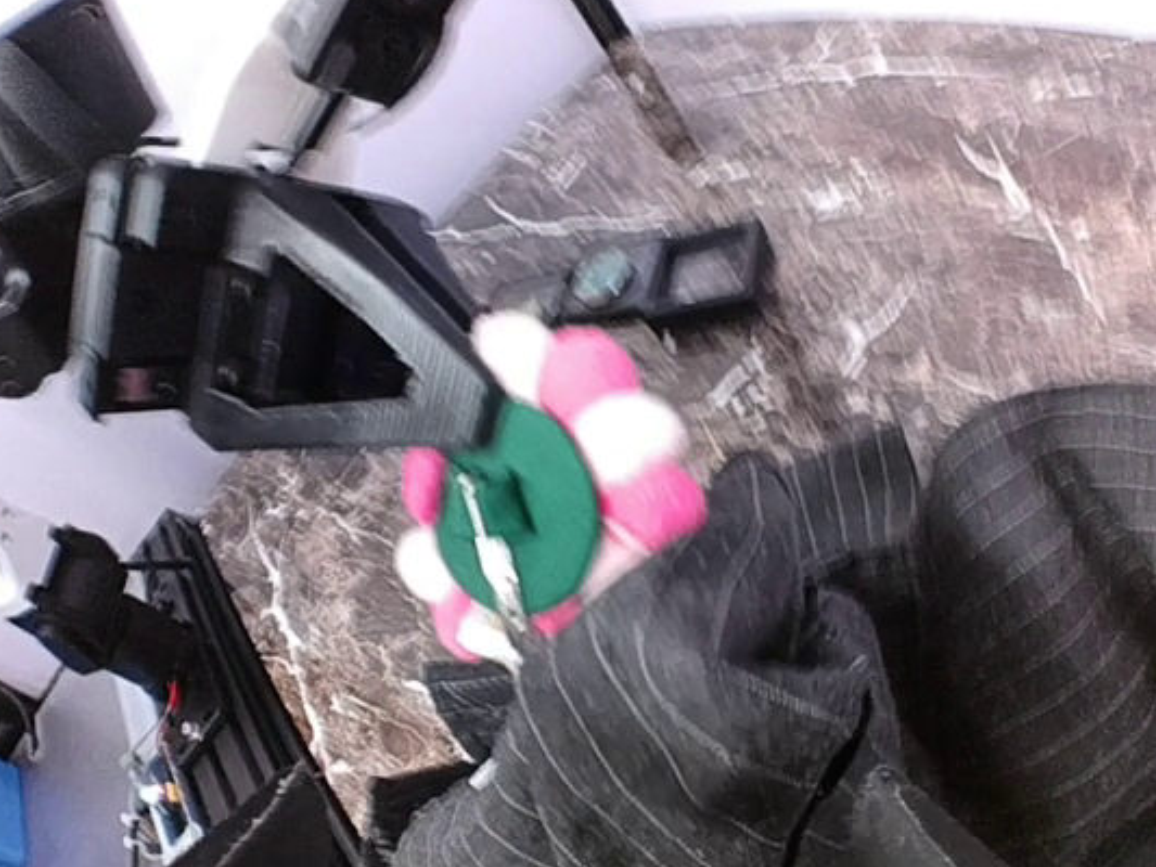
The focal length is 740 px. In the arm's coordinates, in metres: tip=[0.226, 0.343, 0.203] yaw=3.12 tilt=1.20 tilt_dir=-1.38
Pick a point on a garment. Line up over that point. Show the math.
Garment: at (1055, 638)
Spot straight below the gripper: (667, 840)
Gap right in the image ≈ 0.082 m
Gap up in the image ≈ 0.048 m
Image right, in the arm's axes = (cos(yaw), sin(yaw)) = (cos(3.12), sin(3.12)) = (-1.000, 0.022)
Image up, in the arm's axes = (-sin(yaw), cos(yaw)) = (-0.022, -1.000)
Move = gap right × image right + gap up × image up = 0.082 × (-1.000, 0.022) + 0.048 × (-0.022, -1.000) = (-0.083, -0.046) m
New position = tip + move = (0.226, 0.343) + (-0.083, -0.046) = (0.143, 0.297) m
Length of the move = √((-0.083)² + (-0.046)²) = 0.095 m
Lined up already (within 0.02 m)? 0.095 ≥ 0.02, so no
